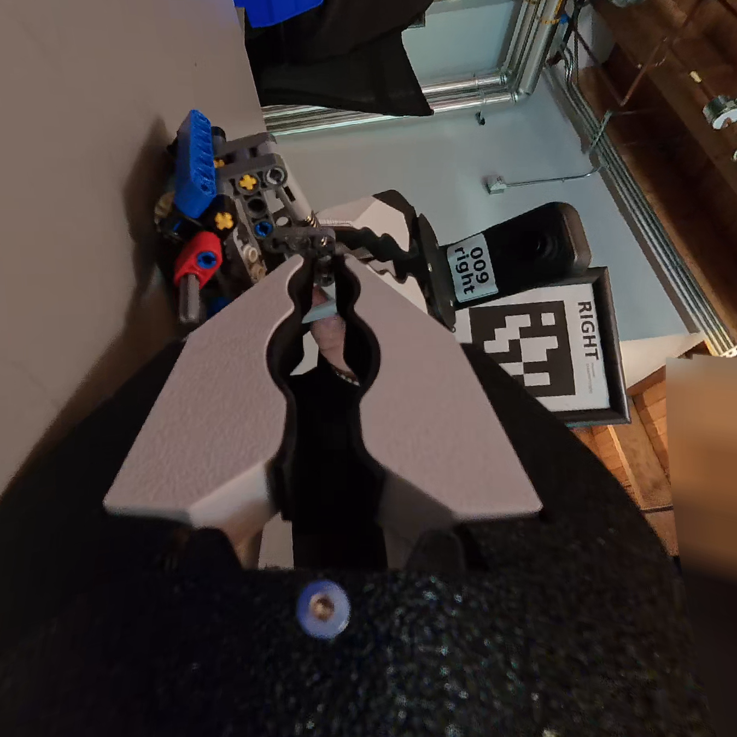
- How far does pixel (144, 245) lie from the point of view of this shot? Report lengths in millimetres.
- 116 millimetres.
- i need the depth for the assembly at (250, 190)
Report lengths in millimetres.
- 122 millimetres.
- Guess how far pixel (226, 431) is from the lens. Report lengths in millimetres.
- 76 millimetres.
